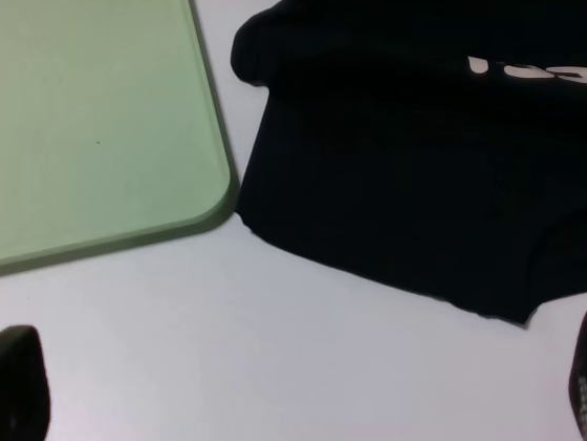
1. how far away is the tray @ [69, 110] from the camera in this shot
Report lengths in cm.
43.5
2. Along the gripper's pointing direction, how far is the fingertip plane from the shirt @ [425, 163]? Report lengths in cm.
29.4
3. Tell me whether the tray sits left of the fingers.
Yes
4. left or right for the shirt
right
